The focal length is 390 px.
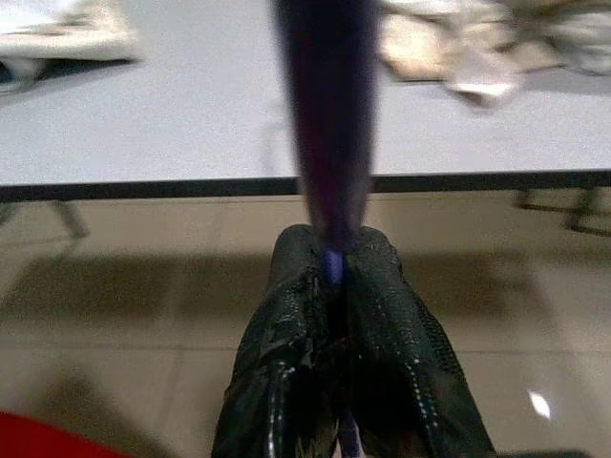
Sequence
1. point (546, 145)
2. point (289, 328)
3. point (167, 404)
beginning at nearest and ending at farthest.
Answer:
point (289, 328) < point (546, 145) < point (167, 404)

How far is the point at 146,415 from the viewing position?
78.7cm

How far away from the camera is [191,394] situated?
81.0cm

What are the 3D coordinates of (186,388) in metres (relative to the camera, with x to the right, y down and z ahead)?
(-0.250, 0.347, 0.816)

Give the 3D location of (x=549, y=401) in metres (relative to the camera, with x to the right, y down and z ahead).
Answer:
(0.496, 0.361, 0.790)

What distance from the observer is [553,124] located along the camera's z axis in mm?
301

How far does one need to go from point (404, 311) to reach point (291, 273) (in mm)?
21

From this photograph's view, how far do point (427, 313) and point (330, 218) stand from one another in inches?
0.93

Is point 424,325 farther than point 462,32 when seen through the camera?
No

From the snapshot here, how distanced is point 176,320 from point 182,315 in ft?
0.059

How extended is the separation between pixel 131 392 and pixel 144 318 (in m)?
0.166

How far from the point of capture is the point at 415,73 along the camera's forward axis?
349 millimetres

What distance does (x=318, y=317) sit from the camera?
65mm

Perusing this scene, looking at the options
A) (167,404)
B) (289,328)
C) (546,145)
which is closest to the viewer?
(289,328)

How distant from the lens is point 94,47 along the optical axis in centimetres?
37.7

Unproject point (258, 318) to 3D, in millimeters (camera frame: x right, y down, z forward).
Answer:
(-8, 16, 65)

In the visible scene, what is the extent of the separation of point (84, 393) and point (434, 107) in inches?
34.61

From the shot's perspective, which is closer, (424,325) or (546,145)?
(424,325)

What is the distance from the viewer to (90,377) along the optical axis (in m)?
0.833

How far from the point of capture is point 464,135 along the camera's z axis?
29.5cm

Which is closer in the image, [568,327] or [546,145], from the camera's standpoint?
[546,145]

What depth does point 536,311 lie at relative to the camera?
899 mm

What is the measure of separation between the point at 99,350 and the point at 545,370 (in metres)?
0.971
